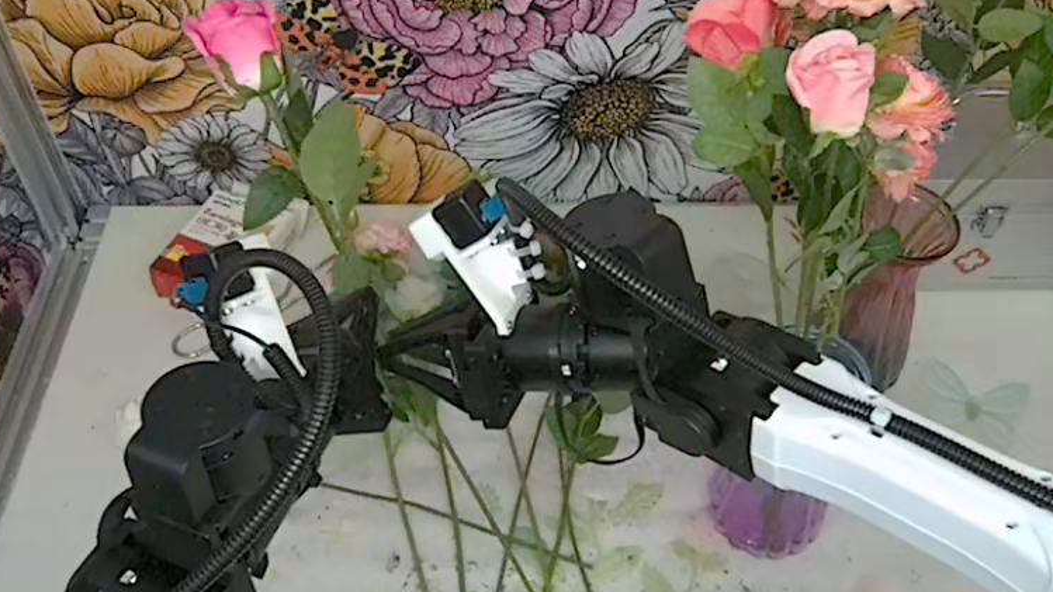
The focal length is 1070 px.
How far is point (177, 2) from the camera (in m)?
1.063
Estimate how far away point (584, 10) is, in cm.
107.6
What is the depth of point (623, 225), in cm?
60.9
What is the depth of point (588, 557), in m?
0.961
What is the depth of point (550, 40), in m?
1.104
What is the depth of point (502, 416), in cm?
67.4
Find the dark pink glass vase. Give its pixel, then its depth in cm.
(882, 297), 98.2 cm
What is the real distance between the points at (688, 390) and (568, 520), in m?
0.412
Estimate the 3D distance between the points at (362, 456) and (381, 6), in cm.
44.7
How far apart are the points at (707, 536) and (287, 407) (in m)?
0.482
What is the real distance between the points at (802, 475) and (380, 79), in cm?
72.5
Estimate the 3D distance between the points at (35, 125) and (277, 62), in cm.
63.4
